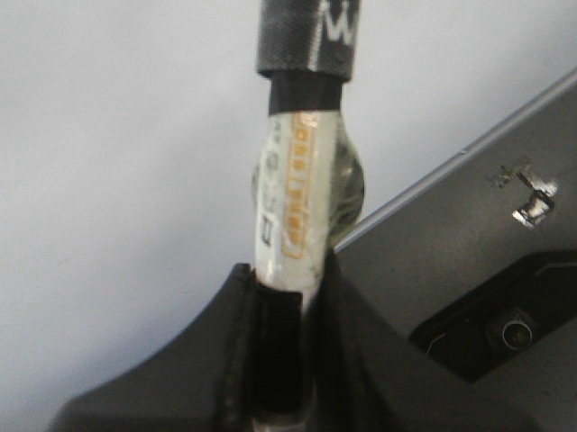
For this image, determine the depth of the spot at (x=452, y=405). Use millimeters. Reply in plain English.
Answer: From the viewpoint of this photo, the spot at (x=452, y=405) is 63 millimeters away.
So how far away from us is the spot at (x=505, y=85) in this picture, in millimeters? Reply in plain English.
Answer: The spot at (x=505, y=85) has a depth from the camera of 329 millimeters.
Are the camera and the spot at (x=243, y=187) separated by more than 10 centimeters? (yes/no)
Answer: yes
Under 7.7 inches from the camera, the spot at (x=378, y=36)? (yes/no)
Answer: no
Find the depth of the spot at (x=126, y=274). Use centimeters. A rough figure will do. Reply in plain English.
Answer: The spot at (x=126, y=274) sits 30 centimeters from the camera.
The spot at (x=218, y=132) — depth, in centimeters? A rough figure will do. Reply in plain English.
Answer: Looking through the camera, the spot at (x=218, y=132) is about 25 centimeters away.
